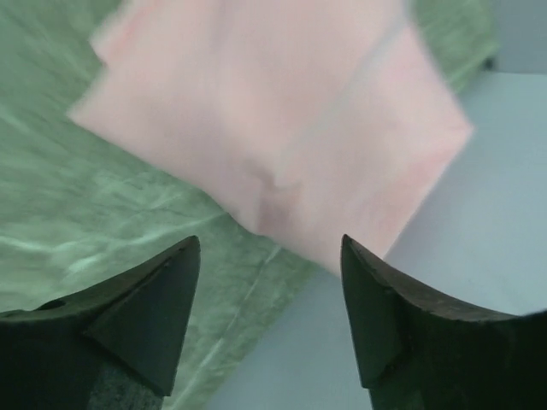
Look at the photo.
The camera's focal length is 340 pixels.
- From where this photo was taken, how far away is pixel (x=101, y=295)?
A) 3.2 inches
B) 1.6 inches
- A
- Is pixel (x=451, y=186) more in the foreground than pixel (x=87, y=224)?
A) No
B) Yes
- A
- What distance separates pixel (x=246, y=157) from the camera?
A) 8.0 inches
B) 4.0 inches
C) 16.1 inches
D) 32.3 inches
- A
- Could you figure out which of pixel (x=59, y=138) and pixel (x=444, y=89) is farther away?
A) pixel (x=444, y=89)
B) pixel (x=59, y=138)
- A
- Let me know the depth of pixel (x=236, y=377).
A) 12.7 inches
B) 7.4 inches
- A
